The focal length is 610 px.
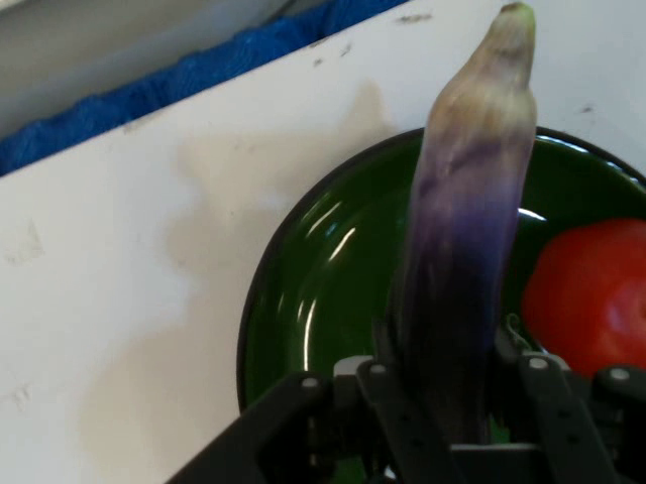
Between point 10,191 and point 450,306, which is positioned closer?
point 450,306

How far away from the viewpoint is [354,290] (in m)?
0.297

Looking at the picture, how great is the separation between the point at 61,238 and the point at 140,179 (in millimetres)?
49

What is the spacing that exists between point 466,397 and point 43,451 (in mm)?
231

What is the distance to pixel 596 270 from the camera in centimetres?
24.6

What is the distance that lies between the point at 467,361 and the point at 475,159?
51 mm

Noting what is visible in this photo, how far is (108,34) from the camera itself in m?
0.576

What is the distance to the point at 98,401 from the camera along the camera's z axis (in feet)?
0.985

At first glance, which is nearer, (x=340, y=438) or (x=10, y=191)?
(x=340, y=438)

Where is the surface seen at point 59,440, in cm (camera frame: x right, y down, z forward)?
(-12.8, 9.6, 29.8)

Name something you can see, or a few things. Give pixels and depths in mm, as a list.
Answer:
- eggplant [469, 222]: 142 mm

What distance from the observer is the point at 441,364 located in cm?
15.4

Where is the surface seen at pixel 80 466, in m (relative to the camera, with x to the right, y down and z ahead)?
(-0.117, 0.109, 0.296)

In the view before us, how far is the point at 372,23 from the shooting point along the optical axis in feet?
1.060

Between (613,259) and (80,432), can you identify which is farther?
(80,432)

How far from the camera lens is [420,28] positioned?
0.322 meters

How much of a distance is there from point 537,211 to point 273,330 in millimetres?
138

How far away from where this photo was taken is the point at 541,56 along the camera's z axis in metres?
0.318
